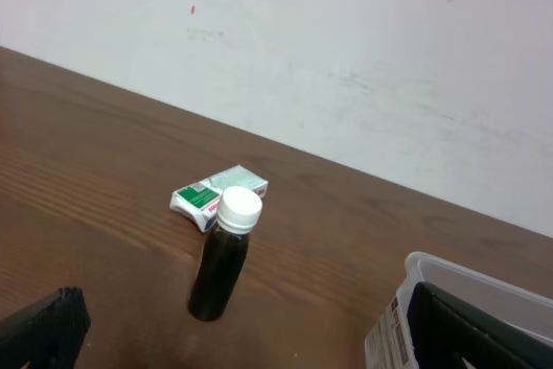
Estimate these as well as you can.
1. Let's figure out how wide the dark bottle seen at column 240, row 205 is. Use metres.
0.032
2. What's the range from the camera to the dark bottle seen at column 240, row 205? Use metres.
0.232
